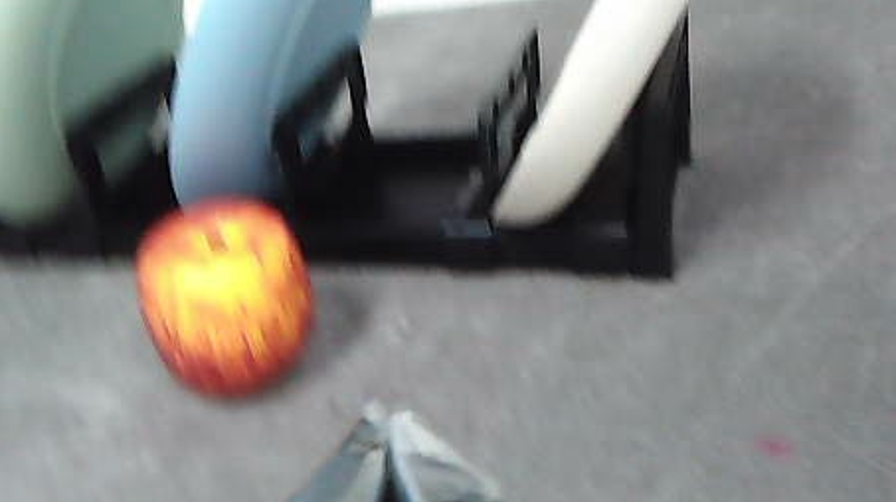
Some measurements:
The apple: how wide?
Approx. 67 mm

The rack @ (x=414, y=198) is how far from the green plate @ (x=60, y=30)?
Approx. 193 mm

